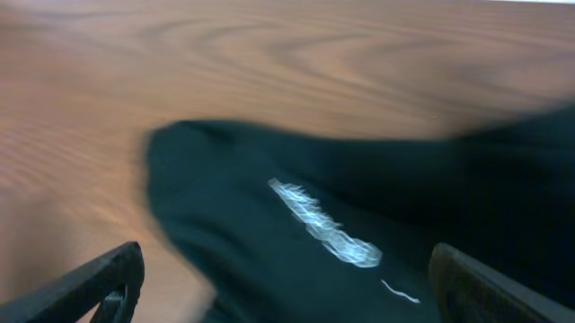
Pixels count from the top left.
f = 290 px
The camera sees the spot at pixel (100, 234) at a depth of 0.296 meters.
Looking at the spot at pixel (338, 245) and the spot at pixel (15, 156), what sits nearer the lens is the spot at pixel (338, 245).
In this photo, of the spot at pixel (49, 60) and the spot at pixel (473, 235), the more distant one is the spot at pixel (49, 60).
